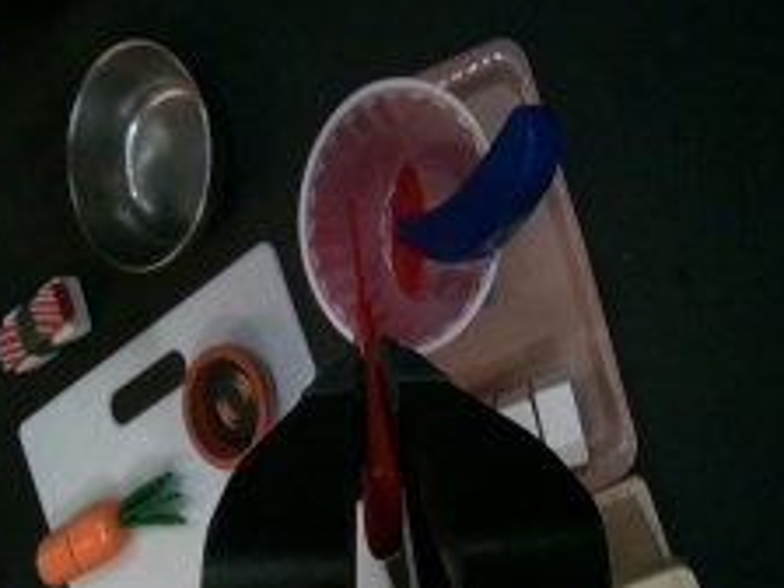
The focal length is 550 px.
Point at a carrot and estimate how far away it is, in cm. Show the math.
Location: (99, 533)
Edges: (39, 565), (178, 492)
Apparent size = √((178 − 39)² + (565 − 492)²) = 157 px
True size ≈ 12.0 cm
Distance from the camera = focal length × true size / apparent size = 550 × 12.0 / 157 = 42.0 cm
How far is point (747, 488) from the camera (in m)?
0.317
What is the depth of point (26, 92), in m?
0.484
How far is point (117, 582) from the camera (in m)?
0.459
